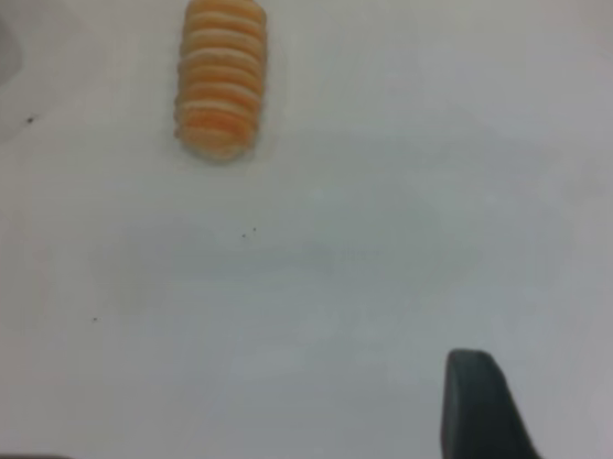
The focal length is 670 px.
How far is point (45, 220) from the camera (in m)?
0.47
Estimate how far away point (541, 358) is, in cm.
42.5
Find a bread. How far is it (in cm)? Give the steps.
Position in the image: (222, 51)
Opposite edges: (178, 69), (263, 77)
Span in pixels = sqrt((263 - 178)^2 + (77 - 69)^2) = 85 px
True span: about 6.2 cm
Distance from the camera = focal length * true span / span in pixels = 670 * 6.2 / 85 = 48.9 cm
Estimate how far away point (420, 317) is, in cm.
43.7
